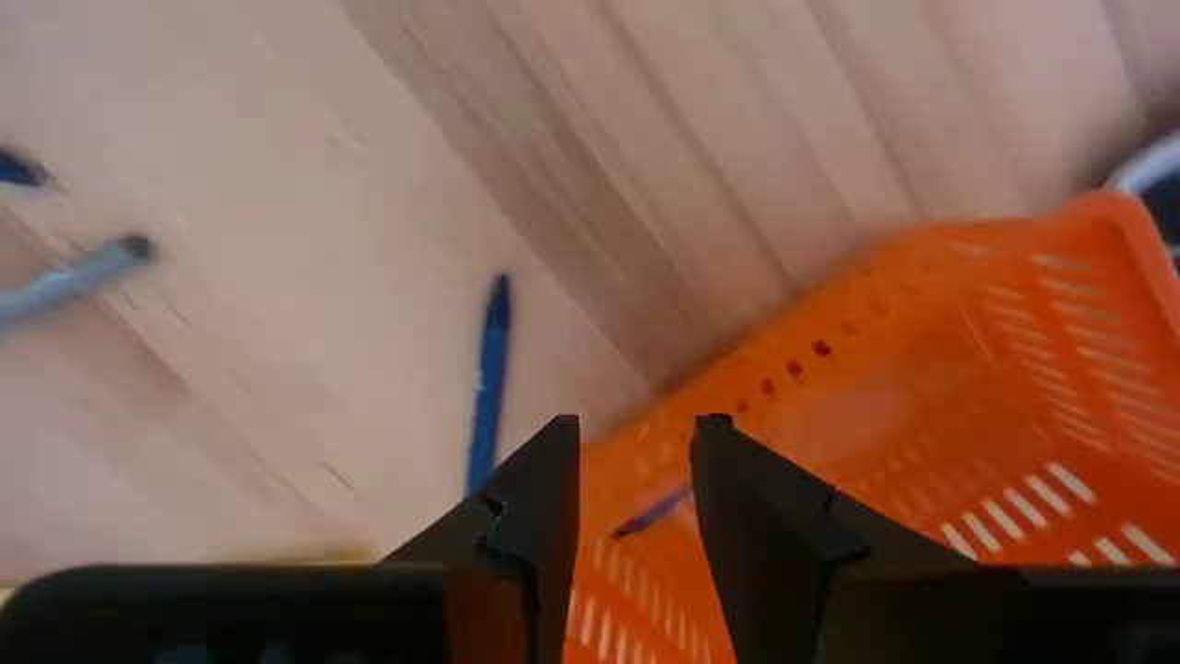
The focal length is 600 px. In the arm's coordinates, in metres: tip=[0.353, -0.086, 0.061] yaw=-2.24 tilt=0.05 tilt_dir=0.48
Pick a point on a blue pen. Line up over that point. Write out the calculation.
Blue pen: at (498, 320)
Going straight down, the gripper lands at: (634, 325)
Error right in the picture ~ -0.039 m
Error up in the picture ~ 0.002 m
Picture right, in the arm's axes = (cos(yaw), sin(yaw)) = (cos(-2.24), sin(-2.24)) = (-0.620, -0.784)
Picture up, in the arm's axes = (-sin(yaw), cos(yaw)) = (0.784, -0.620)
Move = error right * picture right + error up * picture up = -0.039 * (-0.620, -0.784) + 0.002 * (0.784, -0.620) = (0.026, 0.029) m
New position = tip + move = (0.353, -0.086) + (0.026, 0.029) = (0.379, -0.057) m
Length of the move = sqrt(0.026**2 + 0.029**2) = 0.039 m
Lined up already (within 0.02 m)? 0.039 >= 0.02, so no
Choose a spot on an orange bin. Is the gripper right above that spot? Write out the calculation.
Orange bin: at (961, 384)
Going straight down, the gripper lands at: (634, 325)
Error right in the picture ~ 0.095 m
Error up in the picture ~ -0.017 m
Picture right, in the arm's axes = (cos(yaw), sin(yaw)) = (cos(-2.24), sin(-2.24)) = (-0.620, -0.784)
Picture up, in the arm's axes = (-sin(yaw), cos(yaw)) = (0.784, -0.620)
Move = error right * picture right + error up * picture up = 0.095 * (-0.620, -0.784) + (-0.017) * (0.784, -0.620) = (-0.072, -0.064) m
New position = tip + move = (0.353, -0.086) + (-0.072, -0.064) = (0.281, -0.150) m
Length of the move = sqrt((-0.072)**2 + (-0.064)**2) = 0.096 m
Lined up (within 0.02 m)? 0.096 >= 0.02, so no
